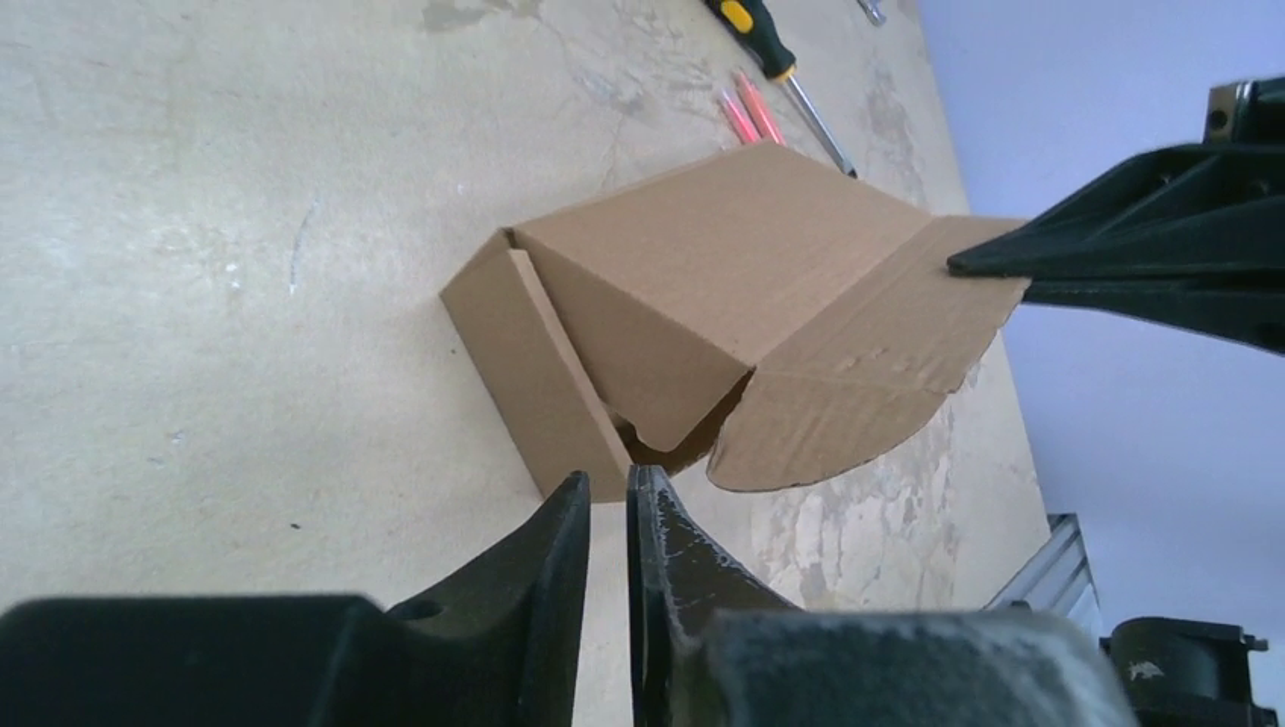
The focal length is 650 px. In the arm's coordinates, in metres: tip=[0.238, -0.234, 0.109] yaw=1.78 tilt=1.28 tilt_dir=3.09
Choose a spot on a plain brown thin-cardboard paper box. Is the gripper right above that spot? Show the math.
Plain brown thin-cardboard paper box: pixel (729, 309)
Spot straight below the gripper: (431, 513)
Gap right in the image: about 0.046 m
Gap up in the image: about 0.056 m
Image right, in the arm's axes = (cos(yaw), sin(yaw)) = (cos(1.78), sin(1.78)) = (-0.208, 0.978)
Image up, in the arm's axes = (-sin(yaw), cos(yaw)) = (-0.978, -0.208)
Move = gap right * image right + gap up * image up = 0.046 * (-0.208, 0.978) + 0.056 * (-0.978, -0.208) = (-0.064, 0.033) m
Goal = tip + move = (0.238, -0.234) + (-0.064, 0.033) = (0.174, -0.201) m
Distance to move = sqrt((-0.064)^2 + 0.033^2) = 0.072 m
Lined up (within 0.02 m)? 0.072 >= 0.02, so no
